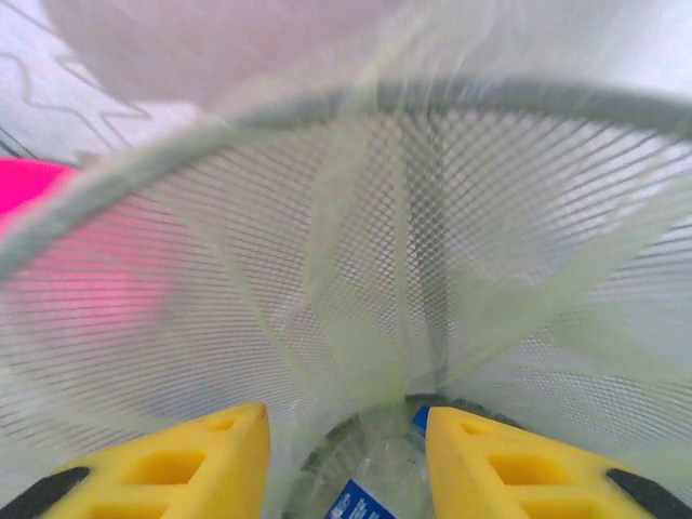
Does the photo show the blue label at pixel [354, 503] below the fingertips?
yes

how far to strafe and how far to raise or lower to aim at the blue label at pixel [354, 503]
0.003 m right, 0.175 m down

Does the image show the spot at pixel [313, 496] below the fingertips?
yes

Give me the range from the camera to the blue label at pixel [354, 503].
0.265 m

